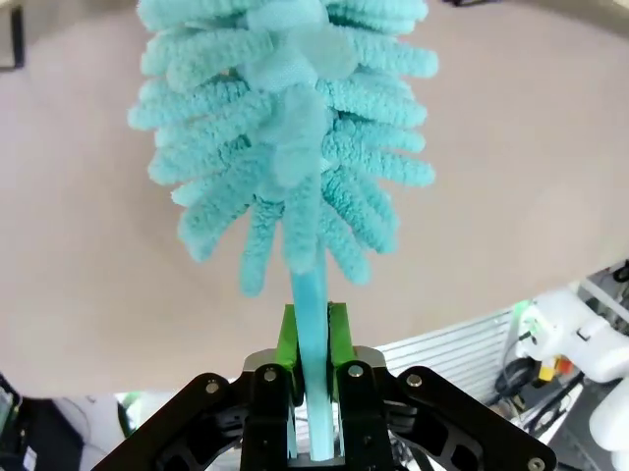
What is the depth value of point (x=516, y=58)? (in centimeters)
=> 31.0 cm
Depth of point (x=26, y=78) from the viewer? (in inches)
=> 8.5 in
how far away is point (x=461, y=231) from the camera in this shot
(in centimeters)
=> 39.1 cm
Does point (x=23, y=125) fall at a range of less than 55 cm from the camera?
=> Yes
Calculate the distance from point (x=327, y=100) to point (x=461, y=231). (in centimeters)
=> 34.8 cm
